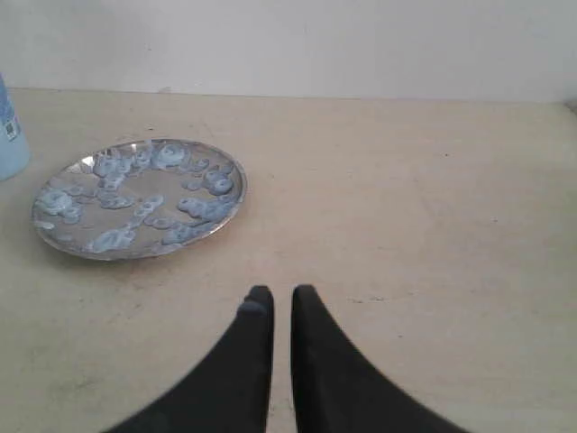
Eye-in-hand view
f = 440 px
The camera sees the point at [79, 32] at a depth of 61.6 cm.
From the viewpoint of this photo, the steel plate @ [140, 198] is 45.0 cm away.
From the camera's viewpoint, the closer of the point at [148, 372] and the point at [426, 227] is the point at [148, 372].
